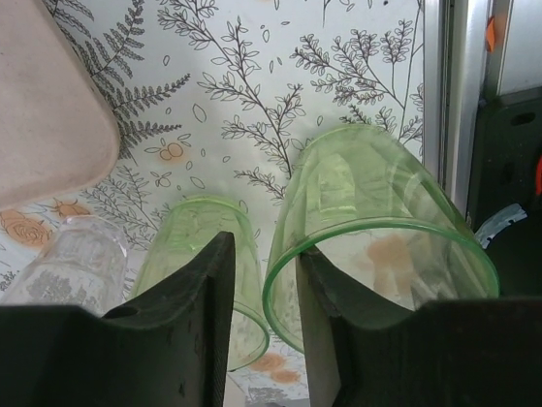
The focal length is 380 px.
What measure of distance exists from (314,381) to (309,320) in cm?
1.5

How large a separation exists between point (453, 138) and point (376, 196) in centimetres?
9.4

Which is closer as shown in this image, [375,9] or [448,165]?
[375,9]

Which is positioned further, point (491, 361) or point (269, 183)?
point (269, 183)

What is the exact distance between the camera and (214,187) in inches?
8.71

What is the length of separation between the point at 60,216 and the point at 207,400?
0.19 meters

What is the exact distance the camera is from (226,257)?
0.397ft

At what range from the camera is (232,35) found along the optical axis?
0.16m

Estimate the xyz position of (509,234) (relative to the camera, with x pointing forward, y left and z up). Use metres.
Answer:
(0.223, -0.139, -0.018)

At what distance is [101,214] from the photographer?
23.3cm

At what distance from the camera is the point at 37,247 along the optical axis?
252 millimetres

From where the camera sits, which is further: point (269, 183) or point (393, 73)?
point (269, 183)

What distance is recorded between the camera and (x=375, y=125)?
0.20 meters

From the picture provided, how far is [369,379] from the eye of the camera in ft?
0.18

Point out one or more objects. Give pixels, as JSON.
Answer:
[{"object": "green glass", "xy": [381, 214]}]

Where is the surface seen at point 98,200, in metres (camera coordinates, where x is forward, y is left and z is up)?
(0.225, 0.104, 0.002)

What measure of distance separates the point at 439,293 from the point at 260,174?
109 mm

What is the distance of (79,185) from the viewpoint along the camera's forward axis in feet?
0.65
